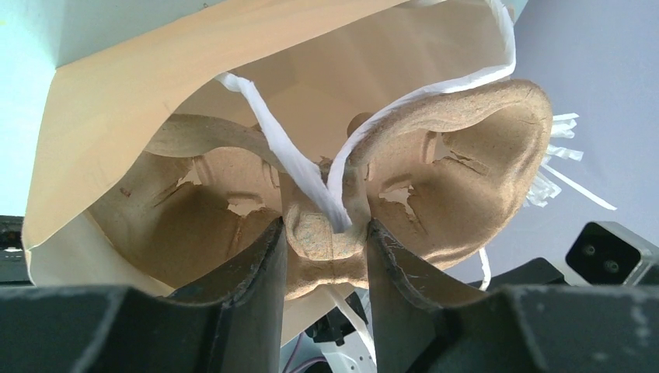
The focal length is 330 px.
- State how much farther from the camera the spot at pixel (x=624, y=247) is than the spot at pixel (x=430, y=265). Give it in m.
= 0.129
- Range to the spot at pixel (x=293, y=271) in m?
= 0.146
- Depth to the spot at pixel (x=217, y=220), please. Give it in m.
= 0.158
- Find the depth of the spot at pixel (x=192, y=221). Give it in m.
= 0.154
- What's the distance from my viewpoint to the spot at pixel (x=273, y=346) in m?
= 0.099
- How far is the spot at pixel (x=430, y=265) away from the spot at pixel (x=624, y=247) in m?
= 0.213
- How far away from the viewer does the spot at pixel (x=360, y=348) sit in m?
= 0.483
